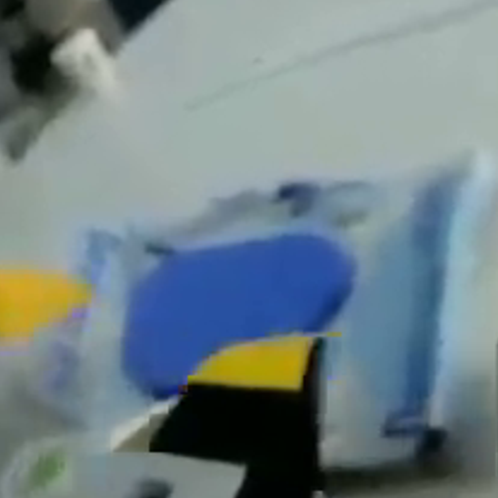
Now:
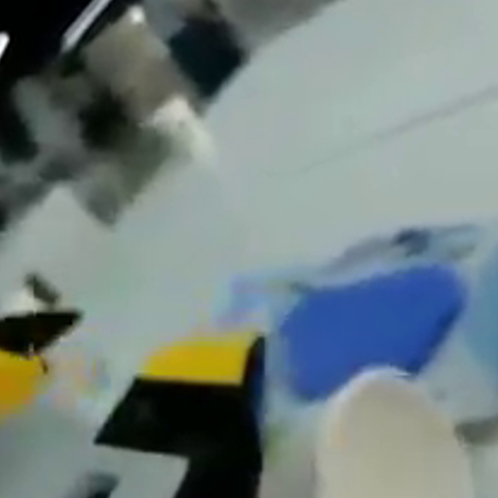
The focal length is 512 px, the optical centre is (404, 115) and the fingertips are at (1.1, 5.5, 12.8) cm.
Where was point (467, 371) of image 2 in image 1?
[345, 385]
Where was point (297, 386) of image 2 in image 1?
[137, 377]
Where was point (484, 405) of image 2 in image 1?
[367, 447]
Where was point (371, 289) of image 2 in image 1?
[238, 258]
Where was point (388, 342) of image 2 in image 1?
[252, 329]
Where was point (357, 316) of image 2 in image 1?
[217, 291]
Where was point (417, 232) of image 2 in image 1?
[302, 186]
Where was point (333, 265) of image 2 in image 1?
[197, 223]
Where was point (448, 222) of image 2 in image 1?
[346, 175]
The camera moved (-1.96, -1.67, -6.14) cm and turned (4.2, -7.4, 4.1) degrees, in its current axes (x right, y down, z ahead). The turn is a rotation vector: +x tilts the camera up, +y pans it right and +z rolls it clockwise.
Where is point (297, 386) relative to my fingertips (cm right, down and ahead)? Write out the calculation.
In image 1: (137, 377)
Lens distortion: too large to triangulate
Depth by eye ~ 22.6 cm
Right of the camera ~ -5.4 cm
Down from the camera ~ 13.5 cm
Offset = (right, down, depth) - fingertips = (-5.4, 13.5, 22.6) - (1.1, 5.5, 12.8) = (-6.5, 8.0, 9.8) cm
Is that point where the fingertips would close? no
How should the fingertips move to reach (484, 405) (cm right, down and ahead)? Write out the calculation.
In image 1: (367, 447)
Lens distortion: noticeable, but triangulation still works here
With the camera's turn undone = (367, 447) rotated by (-4.2, 7.4, -4.1) degrees = (460, 503)
Disparity in y = 503 - 405 = 98 px
Pixels from centre = 503 - 115 = 388 px
Depth = (focal length * move down - pixels from centre * move ahead) / disparity = (512 * (-1.67) - 388 * (-6.14)) / 98 = (-855.04 - (-2382.32)) / 98 = 1527.28 / 98 = 15.6 cm
Right of the camera ~ 2.8 cm
Down from the camera ~ 10.1 cm
Offset = (right, down, depth) - fingertips = (2.8, 10.1, 15.6) - (1.1, 5.5, 12.8) = (1.7, 4.6, 2.8) cm
Is that point where the fingertips would close? no
